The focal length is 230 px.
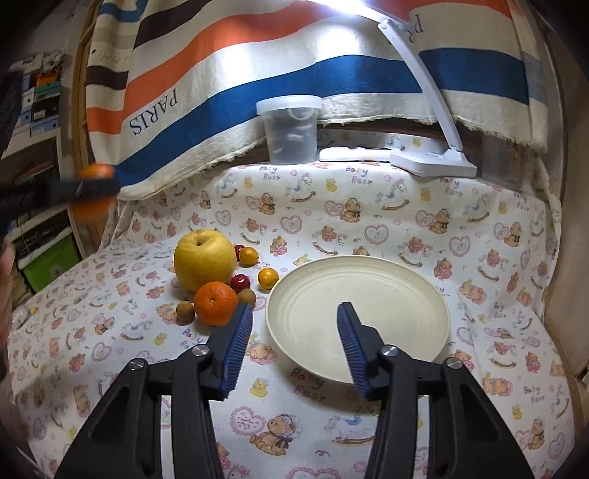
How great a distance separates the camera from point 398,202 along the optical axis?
280 millimetres

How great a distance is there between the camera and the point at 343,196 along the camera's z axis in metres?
0.305

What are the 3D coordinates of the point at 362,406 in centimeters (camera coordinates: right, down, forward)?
(5.4, 12.7, 14.3)

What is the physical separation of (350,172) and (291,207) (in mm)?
106

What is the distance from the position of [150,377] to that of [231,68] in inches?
15.40

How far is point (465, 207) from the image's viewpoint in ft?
0.801

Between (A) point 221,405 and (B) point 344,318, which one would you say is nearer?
(B) point 344,318

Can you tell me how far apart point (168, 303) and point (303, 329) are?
0.616 ft

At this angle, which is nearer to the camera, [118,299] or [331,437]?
[331,437]

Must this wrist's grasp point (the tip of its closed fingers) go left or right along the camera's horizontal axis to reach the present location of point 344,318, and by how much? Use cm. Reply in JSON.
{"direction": "right", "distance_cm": 2.3}

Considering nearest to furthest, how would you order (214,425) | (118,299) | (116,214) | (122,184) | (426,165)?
1. (214,425)
2. (426,165)
3. (118,299)
4. (122,184)
5. (116,214)

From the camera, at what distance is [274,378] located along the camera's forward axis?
0.176m

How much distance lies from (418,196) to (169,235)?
49.0cm

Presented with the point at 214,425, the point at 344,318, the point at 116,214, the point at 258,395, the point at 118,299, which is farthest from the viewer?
the point at 116,214

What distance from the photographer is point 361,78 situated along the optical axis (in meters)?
0.255

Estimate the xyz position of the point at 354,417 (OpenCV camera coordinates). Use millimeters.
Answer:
(47, 132, 136)

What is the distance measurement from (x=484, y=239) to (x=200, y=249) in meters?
0.393

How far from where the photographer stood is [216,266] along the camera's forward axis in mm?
266

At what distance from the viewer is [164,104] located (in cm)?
30.1

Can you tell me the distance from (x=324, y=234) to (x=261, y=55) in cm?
33.8

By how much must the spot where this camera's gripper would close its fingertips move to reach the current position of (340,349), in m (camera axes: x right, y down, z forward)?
(0.043, 0.060, 0.068)

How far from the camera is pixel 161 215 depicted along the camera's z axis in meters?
0.454

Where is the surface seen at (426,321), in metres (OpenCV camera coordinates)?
(0.144, 0.080, 0.207)

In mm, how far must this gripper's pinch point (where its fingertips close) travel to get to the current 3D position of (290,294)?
139

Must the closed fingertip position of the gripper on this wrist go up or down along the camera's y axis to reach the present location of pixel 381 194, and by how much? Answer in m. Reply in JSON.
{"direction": "up", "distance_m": 0.110}

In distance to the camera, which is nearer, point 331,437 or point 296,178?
point 331,437

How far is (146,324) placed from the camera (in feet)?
0.757
